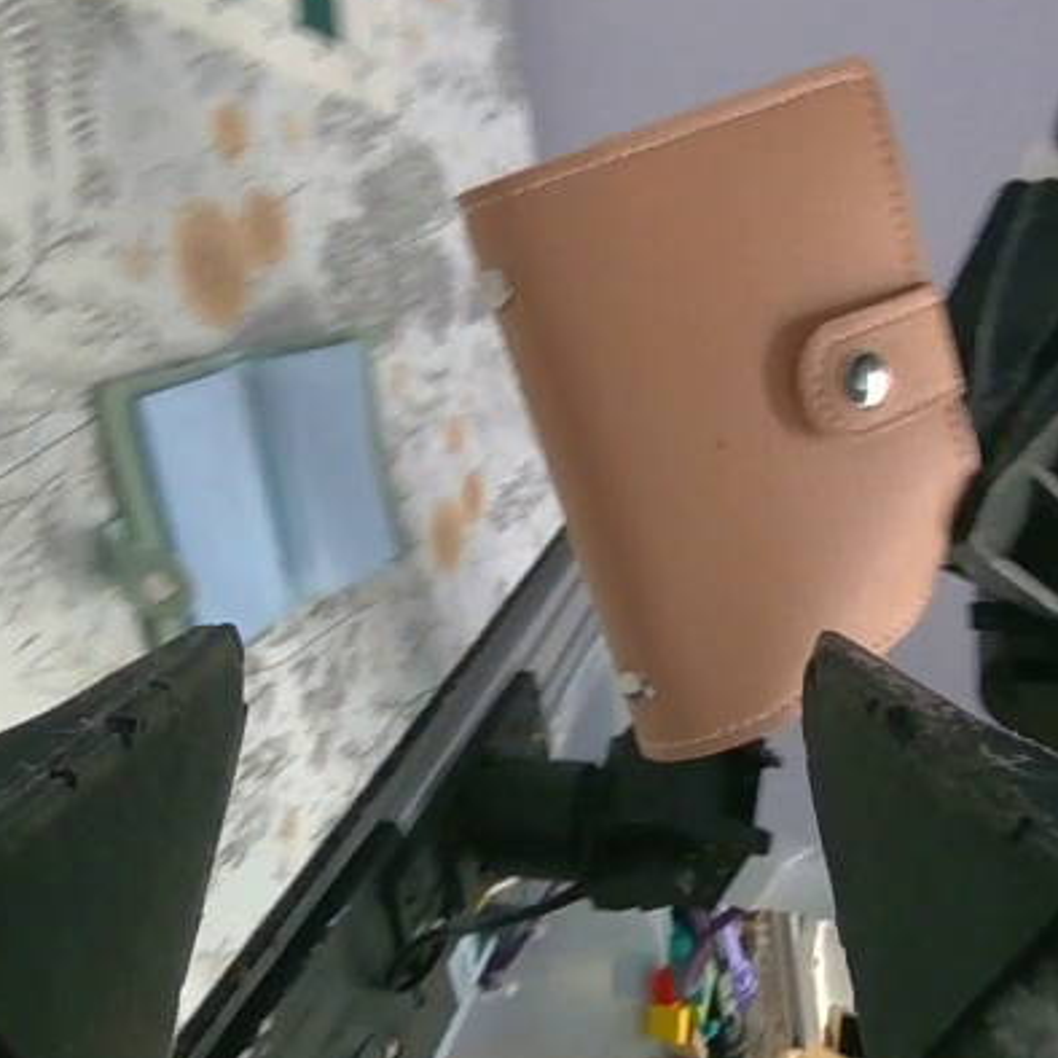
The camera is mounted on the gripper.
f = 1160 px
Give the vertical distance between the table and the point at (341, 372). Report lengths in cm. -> 1.5
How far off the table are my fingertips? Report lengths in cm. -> 20.2
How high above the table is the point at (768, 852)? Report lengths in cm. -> 16.2
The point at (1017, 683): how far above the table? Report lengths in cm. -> 26.9
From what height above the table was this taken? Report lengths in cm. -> 25.9
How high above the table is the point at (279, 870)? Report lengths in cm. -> 0.0
